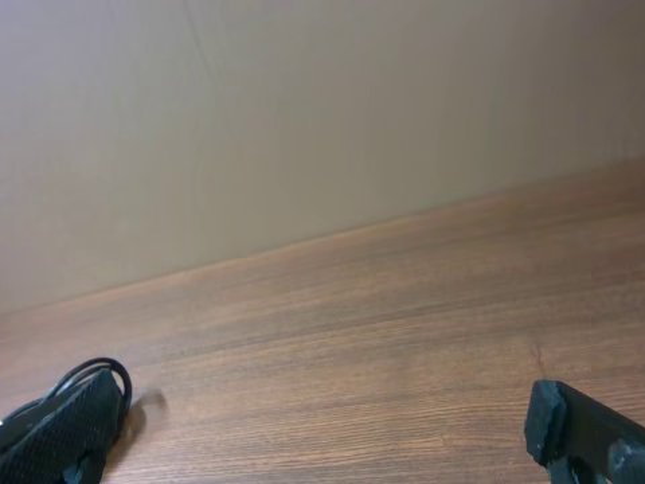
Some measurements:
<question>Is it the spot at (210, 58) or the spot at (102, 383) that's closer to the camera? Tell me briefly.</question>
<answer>That would be the spot at (102, 383).</answer>
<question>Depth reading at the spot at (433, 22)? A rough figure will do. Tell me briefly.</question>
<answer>About 509 millimetres.</answer>
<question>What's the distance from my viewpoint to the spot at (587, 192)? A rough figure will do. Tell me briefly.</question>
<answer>Somewhere near 507 millimetres.</answer>
